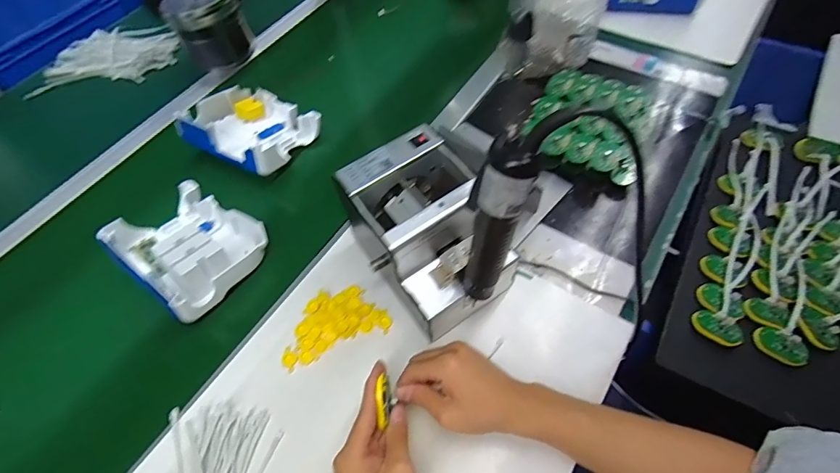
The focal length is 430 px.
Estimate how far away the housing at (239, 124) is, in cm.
69.8
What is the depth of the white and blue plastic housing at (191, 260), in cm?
58.8
